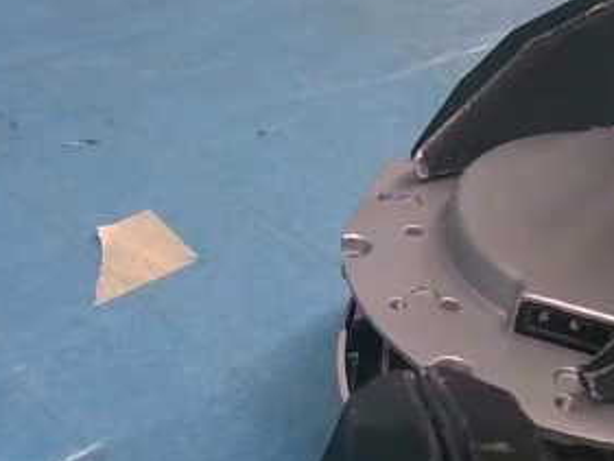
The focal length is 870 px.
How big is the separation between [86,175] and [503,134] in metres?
0.12

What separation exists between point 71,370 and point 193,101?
123 mm

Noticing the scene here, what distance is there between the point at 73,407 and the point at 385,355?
6.8 centimetres

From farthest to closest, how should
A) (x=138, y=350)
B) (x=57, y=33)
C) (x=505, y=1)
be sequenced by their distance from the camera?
(x=505, y=1) → (x=57, y=33) → (x=138, y=350)

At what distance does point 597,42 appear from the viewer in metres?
0.16

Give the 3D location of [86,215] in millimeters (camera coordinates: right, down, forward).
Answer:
(-57, -3, 224)

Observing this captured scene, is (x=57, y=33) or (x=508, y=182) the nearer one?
(x=508, y=182)

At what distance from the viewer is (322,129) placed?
27.4 cm

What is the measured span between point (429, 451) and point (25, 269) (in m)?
0.15

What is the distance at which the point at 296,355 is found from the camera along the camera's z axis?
0.19 m

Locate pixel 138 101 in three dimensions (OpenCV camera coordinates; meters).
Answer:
(-0.053, -0.040, 0.276)

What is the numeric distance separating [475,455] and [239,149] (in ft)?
0.64

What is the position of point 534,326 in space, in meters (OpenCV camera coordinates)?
(0.034, 0.015, 0.128)

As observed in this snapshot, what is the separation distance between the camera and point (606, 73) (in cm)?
16.7

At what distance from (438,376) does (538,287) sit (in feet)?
0.14

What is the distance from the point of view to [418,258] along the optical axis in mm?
146

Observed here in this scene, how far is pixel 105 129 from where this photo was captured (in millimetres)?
260

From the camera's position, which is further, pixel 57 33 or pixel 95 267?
pixel 57 33

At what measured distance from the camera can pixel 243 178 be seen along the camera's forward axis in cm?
24.6

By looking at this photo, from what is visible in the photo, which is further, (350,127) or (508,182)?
(350,127)

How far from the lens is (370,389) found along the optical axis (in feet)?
0.29

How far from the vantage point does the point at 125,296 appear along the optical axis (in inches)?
7.87

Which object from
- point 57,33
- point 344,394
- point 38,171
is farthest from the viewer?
point 57,33
